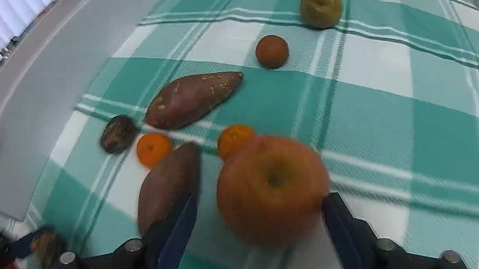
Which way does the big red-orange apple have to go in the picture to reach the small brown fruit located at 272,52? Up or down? up
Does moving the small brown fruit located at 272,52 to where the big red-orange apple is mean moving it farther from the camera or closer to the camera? closer
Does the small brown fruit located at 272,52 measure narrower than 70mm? yes
